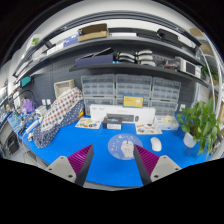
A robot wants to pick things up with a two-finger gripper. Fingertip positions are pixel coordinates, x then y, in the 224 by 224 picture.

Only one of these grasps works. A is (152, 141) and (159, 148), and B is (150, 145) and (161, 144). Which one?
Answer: B

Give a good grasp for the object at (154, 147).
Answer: [[149, 143], [161, 145]]

